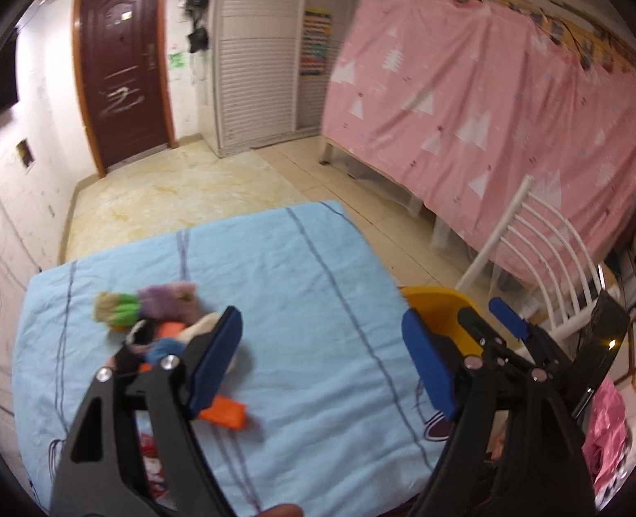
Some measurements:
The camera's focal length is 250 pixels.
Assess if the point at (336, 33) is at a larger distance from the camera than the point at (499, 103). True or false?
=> true
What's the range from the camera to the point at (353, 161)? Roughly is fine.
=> 188 centimetres
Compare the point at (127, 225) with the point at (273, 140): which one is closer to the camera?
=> the point at (127, 225)
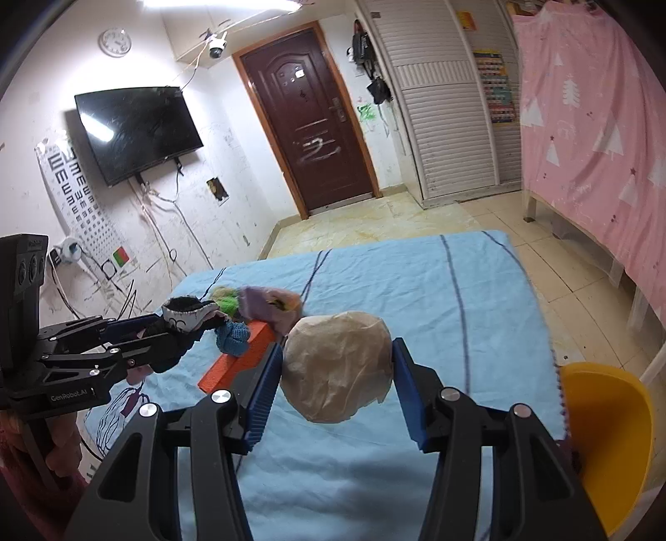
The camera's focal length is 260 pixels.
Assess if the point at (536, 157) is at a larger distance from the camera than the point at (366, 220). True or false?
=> false
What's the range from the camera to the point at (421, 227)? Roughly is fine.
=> 182 centimetres
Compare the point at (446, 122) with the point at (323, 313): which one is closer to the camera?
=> the point at (323, 313)
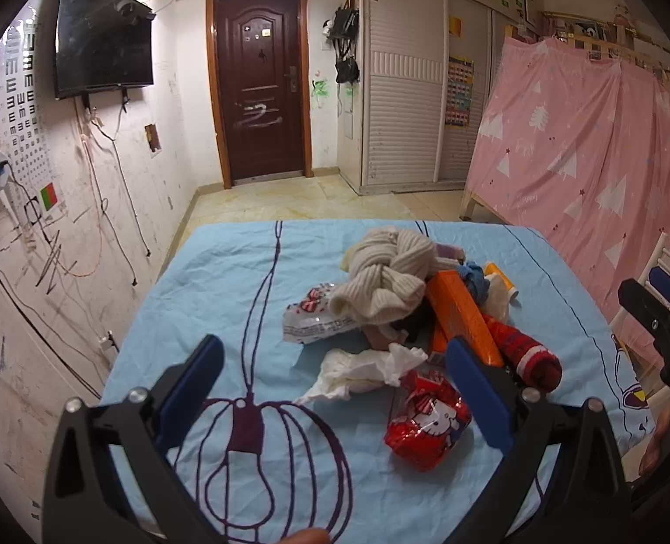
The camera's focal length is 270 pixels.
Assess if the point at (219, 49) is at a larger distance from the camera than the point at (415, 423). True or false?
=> true
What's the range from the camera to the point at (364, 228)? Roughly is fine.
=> 37 centimetres
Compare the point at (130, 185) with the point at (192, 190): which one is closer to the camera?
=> the point at (130, 185)
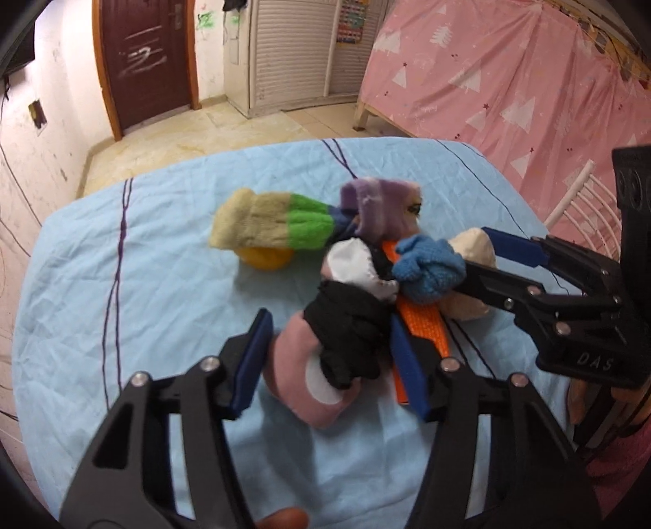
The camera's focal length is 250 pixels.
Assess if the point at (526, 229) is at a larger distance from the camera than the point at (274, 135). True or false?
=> false
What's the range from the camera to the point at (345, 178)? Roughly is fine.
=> 21 centimetres
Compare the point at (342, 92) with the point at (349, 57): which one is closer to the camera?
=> the point at (349, 57)
